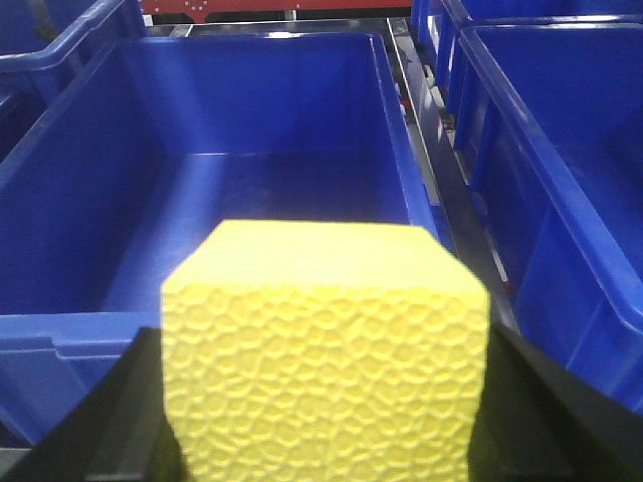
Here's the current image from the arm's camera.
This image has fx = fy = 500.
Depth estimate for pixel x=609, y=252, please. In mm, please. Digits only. 335
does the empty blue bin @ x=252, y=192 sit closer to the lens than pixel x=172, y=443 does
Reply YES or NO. NO
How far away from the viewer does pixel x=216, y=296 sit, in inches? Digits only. 3
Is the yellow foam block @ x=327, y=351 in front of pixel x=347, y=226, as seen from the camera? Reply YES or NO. YES
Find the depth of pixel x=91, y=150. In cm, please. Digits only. 56
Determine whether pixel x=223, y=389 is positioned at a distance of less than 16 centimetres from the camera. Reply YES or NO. YES
